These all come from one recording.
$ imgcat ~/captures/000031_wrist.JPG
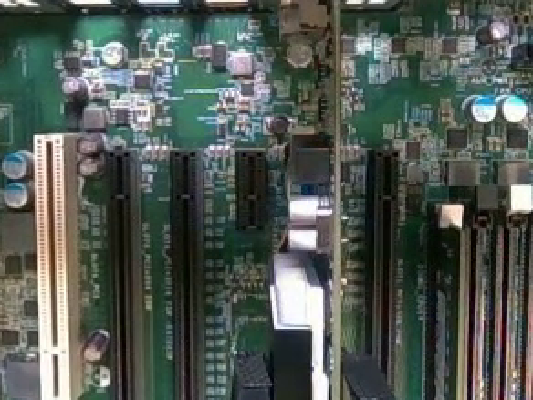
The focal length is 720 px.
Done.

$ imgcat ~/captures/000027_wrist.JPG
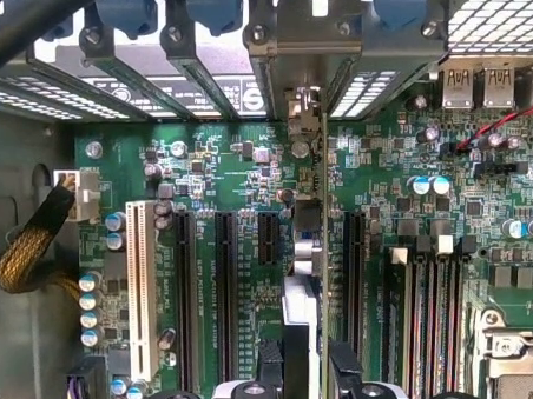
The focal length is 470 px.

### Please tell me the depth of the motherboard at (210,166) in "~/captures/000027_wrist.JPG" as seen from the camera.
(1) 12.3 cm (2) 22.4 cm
2

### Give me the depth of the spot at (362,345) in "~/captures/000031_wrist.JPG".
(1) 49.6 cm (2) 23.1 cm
2

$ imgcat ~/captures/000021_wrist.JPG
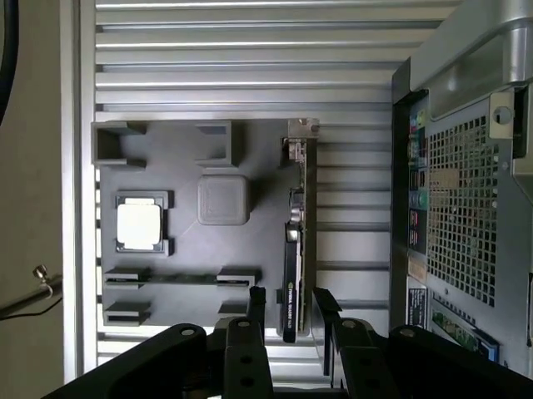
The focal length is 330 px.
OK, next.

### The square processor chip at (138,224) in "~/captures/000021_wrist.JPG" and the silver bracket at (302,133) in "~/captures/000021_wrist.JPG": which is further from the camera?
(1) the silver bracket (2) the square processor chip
2

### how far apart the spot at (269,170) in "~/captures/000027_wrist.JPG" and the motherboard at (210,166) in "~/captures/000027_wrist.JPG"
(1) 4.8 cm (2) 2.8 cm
2

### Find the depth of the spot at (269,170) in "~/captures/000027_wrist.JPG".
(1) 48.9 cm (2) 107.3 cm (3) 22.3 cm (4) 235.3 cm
3

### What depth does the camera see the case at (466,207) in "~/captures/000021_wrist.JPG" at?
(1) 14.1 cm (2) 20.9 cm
2

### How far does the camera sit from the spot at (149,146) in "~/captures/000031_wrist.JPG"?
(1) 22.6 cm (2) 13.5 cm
1

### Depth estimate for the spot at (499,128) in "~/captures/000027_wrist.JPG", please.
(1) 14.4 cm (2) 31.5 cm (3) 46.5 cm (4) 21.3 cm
4

